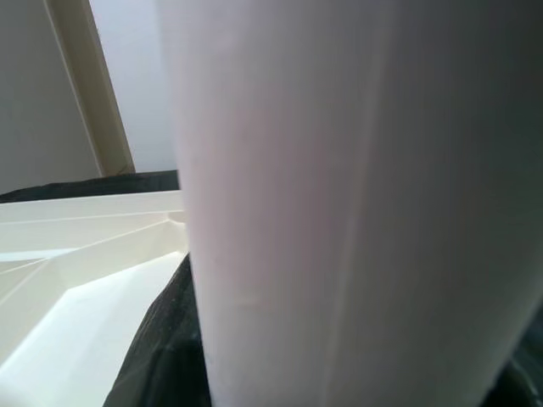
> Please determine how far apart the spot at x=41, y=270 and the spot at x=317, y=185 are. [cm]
27.3 centimetres
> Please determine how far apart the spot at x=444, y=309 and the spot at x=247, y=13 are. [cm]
5.1 centimetres
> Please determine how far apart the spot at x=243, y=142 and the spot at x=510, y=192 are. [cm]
3.6 centimetres
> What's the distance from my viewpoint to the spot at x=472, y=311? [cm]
5.4 centimetres
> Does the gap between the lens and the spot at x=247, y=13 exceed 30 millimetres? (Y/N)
Y
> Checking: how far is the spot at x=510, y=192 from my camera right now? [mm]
45 millimetres
